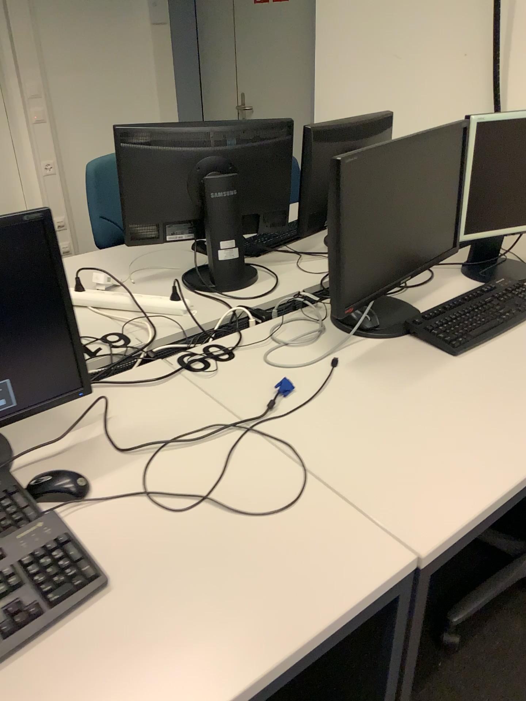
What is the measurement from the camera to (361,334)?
152cm

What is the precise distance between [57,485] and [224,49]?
3.42m

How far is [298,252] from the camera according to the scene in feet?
6.90

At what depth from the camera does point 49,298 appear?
3.43 ft

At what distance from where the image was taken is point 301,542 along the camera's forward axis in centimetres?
92

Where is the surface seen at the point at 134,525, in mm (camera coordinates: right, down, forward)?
(-210, 301, 956)

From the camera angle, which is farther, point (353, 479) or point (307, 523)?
point (353, 479)

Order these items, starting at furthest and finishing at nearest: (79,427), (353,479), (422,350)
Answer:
(422,350), (79,427), (353,479)

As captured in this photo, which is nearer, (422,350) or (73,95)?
(422,350)

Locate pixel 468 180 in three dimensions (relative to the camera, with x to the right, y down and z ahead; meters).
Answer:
(0.58, -0.46, 1.65)

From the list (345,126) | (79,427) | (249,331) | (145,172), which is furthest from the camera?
(345,126)

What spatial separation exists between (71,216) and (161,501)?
3.42 m

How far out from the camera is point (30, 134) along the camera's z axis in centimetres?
375

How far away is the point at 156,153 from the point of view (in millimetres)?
1694

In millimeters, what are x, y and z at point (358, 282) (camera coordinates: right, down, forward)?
(238, -149, 1428)

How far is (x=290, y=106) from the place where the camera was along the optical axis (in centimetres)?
332

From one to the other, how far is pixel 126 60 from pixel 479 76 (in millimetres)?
2596

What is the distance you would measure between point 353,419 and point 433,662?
0.77 m

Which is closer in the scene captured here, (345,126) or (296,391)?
(296,391)

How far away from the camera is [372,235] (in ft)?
4.54

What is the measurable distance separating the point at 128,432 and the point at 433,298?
38.3 inches

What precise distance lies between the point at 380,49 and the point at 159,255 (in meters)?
1.40

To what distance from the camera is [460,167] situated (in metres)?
1.57
